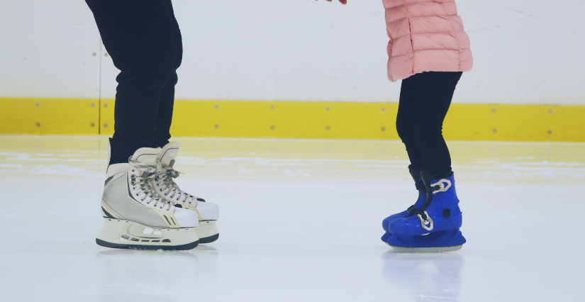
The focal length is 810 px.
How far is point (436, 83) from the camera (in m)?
2.319
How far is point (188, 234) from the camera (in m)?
2.248
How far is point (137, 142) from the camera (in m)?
2.248
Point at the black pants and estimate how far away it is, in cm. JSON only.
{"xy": [426, 119], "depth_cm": 232.9}
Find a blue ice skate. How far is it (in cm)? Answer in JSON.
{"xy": [430, 220], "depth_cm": 230.1}
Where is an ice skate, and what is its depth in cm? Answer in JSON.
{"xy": [142, 210], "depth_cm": 224.0}
